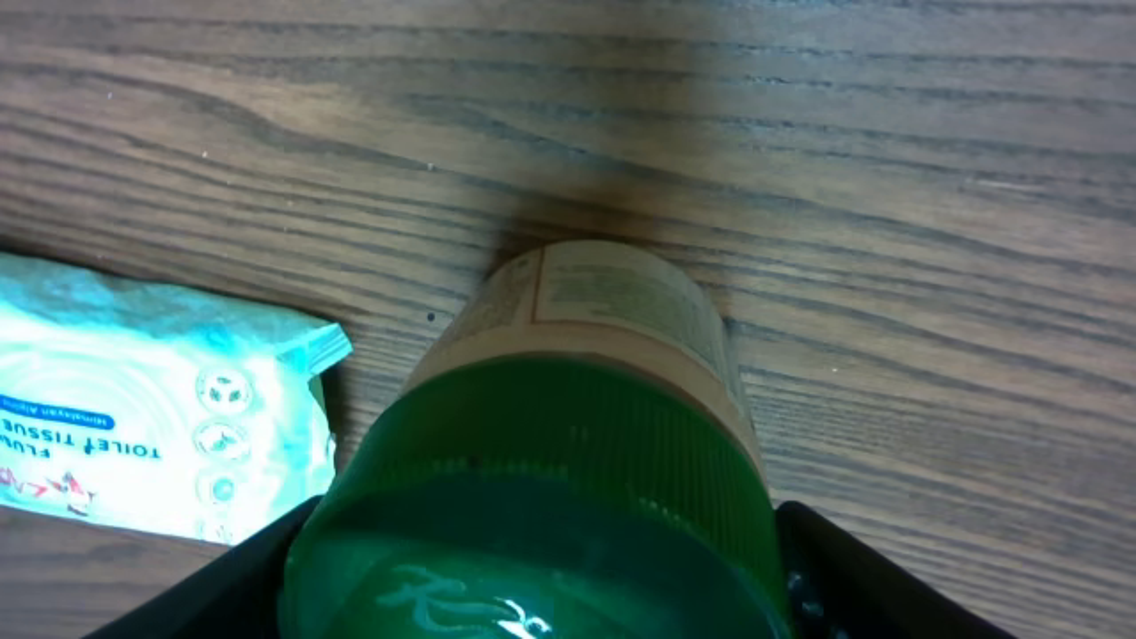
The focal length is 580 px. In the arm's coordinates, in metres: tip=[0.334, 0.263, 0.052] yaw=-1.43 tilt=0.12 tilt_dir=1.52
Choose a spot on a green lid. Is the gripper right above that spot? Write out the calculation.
Green lid: pixel (545, 508)
Going straight down, the gripper lands at: (591, 364)
Error right in the image ≈ 0.002 m
Error up in the image ≈ 0.028 m, ignoring height (the point only appears below the landing spot because of the viewpoint)
Image right, in the arm's axes = (cos(yaw), sin(yaw)) = (cos(-1.43), sin(-1.43)) = (0.140, -0.990)
Image up, in the arm's axes = (-sin(yaw), cos(yaw)) = (0.990, 0.140)
Move = error right × image right + error up × image up = 0.002 × (0.140, -0.990) + 0.028 × (0.990, 0.140) = (0.028, 0.002) m
Goal = tip + move = (0.334, 0.263) + (0.028, 0.002) = (0.362, 0.265) m
Distance to move = √(0.028² + 0.002²) = 0.028 m
Lined up (within 0.02 m)? 0.028 ≥ 0.02, so no
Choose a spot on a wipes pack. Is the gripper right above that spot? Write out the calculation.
Wipes pack: pixel (167, 441)
Going straight down, the gripper lands at: (591, 364)
Error right in the image ≈ -0.108 m
Error up in the image ≈ -0.019 m
Image right, in the arm's axes = (cos(yaw), sin(yaw)) = (cos(-1.43), sin(-1.43)) = (0.140, -0.990)
Image up, in the arm's axes = (-sin(yaw), cos(yaw)) = (0.990, 0.140)
Move = error right × image right + error up × image up = -0.108 × (0.140, -0.990) + (-0.019) × (0.990, 0.140) = (-0.034, 0.104) m
Goal = tip + move = (0.334, 0.263) + (-0.034, 0.104) = (0.300, 0.367) m
Distance to move = √((-0.034)² + 0.104²) = 0.109 m
Lined up (within 0.02 m)? 0.109 ≥ 0.02, so no
